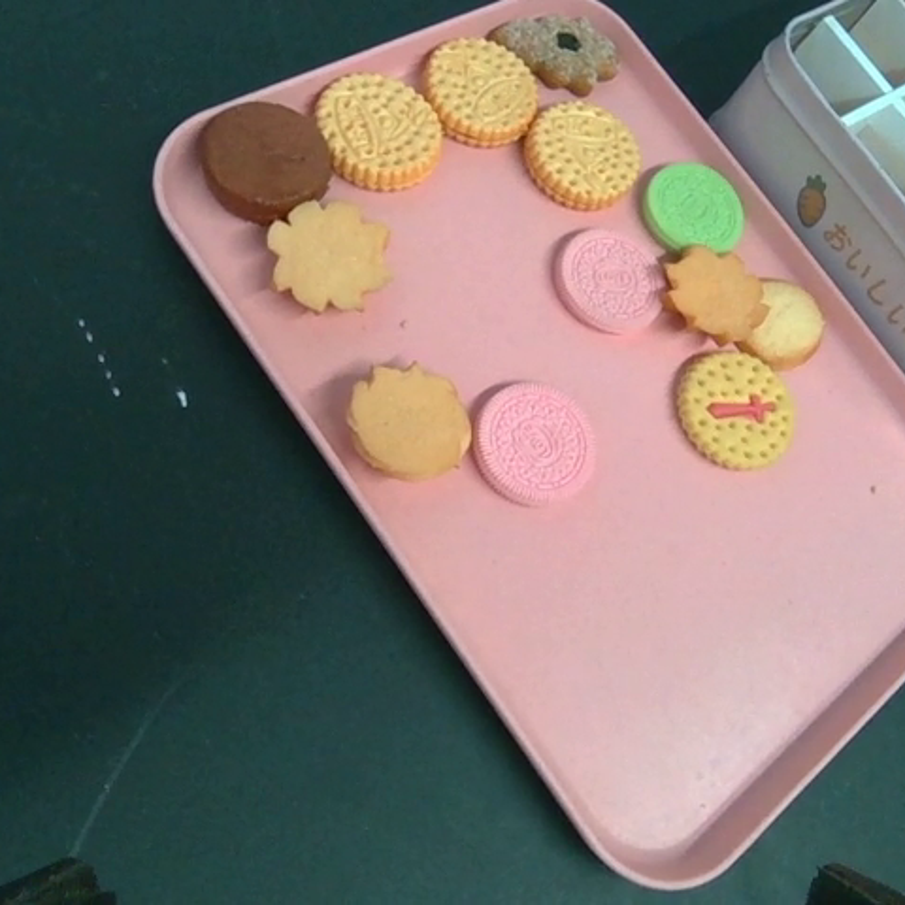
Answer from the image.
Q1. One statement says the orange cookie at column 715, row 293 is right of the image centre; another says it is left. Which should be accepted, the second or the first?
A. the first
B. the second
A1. A

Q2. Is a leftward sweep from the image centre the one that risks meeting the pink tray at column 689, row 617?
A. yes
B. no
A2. B

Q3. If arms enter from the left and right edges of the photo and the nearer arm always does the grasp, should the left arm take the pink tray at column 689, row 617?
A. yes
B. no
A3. B

